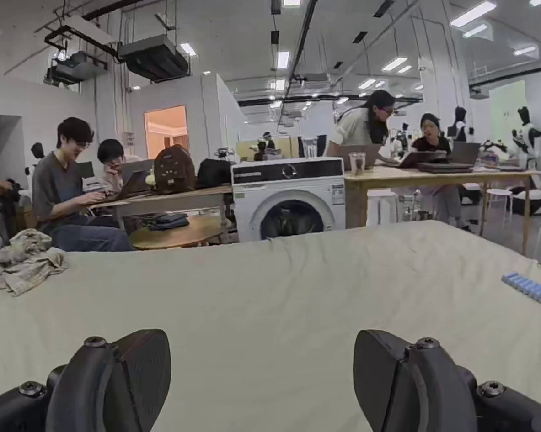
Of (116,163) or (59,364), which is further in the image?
(116,163)

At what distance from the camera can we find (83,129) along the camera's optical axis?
131.6 centimetres

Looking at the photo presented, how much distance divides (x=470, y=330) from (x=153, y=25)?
7615mm

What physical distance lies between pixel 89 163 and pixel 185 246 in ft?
15.572

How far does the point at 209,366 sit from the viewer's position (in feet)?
1.170

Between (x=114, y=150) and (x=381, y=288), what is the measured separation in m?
1.937

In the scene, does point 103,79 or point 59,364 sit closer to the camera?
point 59,364

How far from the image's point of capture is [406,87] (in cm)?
678.1

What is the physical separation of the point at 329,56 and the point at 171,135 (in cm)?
543.4

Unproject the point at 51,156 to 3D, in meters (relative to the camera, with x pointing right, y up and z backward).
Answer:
(-1.391, 0.384, -1.238)

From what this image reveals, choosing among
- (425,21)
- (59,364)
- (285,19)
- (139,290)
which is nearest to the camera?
(59,364)

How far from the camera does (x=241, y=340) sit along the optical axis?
418mm

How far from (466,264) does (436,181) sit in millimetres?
874

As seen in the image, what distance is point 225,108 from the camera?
628.8cm

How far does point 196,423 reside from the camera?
0.251 m

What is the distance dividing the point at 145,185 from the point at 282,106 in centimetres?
683.0

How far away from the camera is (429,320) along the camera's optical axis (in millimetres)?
399

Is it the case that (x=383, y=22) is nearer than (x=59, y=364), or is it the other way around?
(x=59, y=364)

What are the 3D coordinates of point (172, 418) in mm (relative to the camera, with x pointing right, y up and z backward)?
(-125, -264, -254)

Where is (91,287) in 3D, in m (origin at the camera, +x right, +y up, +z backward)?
(-0.524, -0.212, -0.625)

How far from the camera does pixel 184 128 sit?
5.892 metres

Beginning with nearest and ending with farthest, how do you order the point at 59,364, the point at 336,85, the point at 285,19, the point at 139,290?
the point at 59,364, the point at 139,290, the point at 285,19, the point at 336,85

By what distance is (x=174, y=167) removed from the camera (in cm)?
135.2
